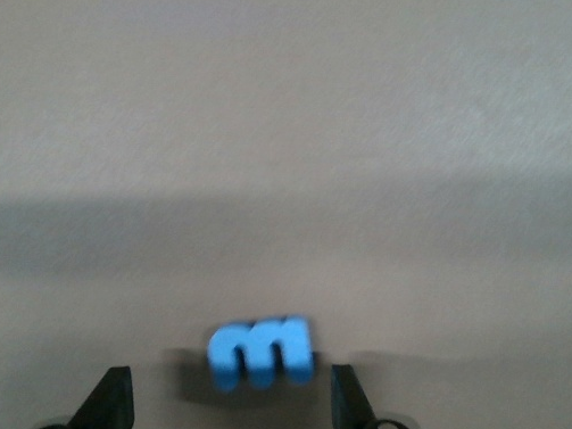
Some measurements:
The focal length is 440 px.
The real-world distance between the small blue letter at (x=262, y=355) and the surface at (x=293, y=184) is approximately 6.3 cm.
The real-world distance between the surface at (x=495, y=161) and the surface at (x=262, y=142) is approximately 8.2 cm.
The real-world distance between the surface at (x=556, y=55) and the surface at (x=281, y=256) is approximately 11.7 cm.
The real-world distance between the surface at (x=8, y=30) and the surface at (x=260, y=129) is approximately 10.5 cm.
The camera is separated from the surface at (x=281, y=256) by 16.4 cm.
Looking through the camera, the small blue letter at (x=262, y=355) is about 15.9 cm away.
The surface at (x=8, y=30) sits 16.2 cm from the camera.
